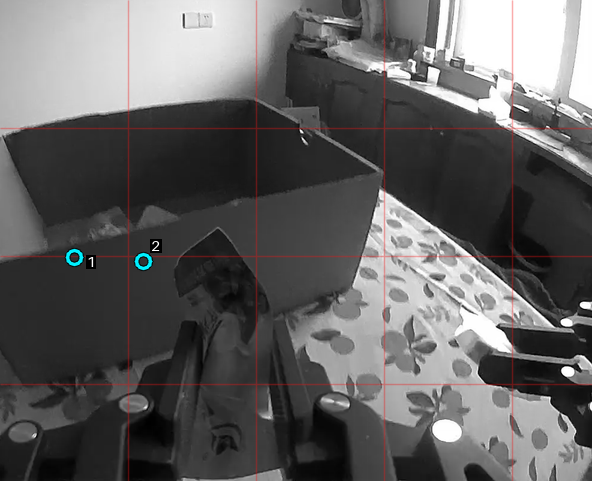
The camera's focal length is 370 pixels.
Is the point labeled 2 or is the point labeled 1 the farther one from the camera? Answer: the point labeled 2
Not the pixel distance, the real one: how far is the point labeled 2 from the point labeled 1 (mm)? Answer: ~41 millimetres
